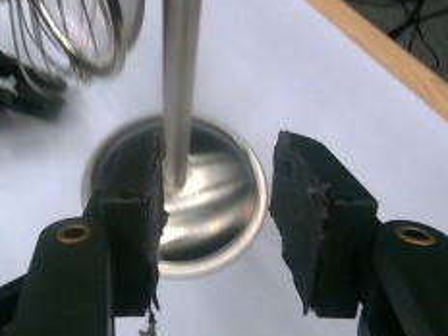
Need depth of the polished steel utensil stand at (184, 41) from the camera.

0.201 m.

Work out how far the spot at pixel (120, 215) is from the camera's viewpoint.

0.071 m.

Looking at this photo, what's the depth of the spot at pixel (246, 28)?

0.447 m.

